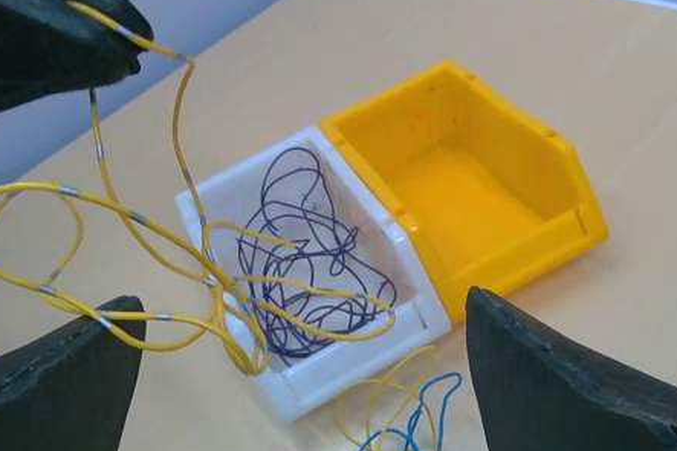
Query: How far ahead, along the approach direction, is the white bin at (x=353, y=364) from the gripper fingers?
Result: 90 mm.
Query: Is the white bin at (x=353, y=364) left or right of the gripper, and by how much?
Result: 24 mm right.
